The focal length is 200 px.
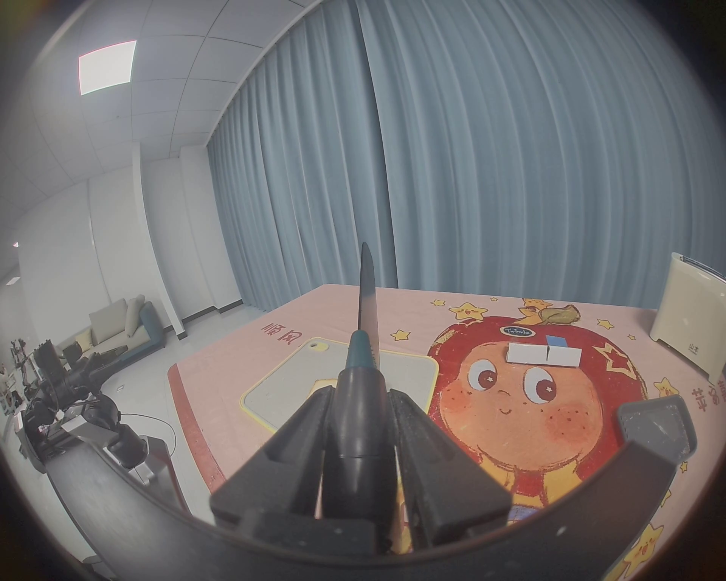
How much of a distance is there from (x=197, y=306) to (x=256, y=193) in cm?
242.8

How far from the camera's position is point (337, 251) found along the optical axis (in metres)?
1.36

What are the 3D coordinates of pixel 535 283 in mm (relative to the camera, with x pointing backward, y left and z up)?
(-697, -772, 29)

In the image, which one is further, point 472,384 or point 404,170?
point 404,170

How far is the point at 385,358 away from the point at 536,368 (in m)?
0.23

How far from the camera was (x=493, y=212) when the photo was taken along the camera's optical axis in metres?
0.72

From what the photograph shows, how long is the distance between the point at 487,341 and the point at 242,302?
12.049ft

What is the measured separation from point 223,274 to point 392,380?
3.60 meters

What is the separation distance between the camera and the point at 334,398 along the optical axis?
72 millimetres

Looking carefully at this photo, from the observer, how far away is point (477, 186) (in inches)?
27.89

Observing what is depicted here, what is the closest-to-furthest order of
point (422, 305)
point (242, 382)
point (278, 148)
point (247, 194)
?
point (242, 382), point (422, 305), point (278, 148), point (247, 194)

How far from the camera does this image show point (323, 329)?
1.420 feet

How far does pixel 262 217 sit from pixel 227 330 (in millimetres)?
1591

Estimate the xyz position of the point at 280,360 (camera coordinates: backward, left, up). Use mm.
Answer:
(-343, 154, -132)

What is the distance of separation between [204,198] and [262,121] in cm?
202.3

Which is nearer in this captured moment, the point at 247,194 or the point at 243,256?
the point at 247,194

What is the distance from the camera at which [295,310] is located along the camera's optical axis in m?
0.56

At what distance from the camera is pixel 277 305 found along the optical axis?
88.67 inches

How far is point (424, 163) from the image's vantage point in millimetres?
800

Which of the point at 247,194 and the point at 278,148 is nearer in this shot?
the point at 278,148

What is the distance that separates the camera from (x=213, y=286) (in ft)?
9.37

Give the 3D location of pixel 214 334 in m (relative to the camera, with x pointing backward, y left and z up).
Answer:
(-2.234, 1.993, -0.597)

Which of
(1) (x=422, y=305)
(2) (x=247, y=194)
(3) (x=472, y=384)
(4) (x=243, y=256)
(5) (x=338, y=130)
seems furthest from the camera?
(4) (x=243, y=256)
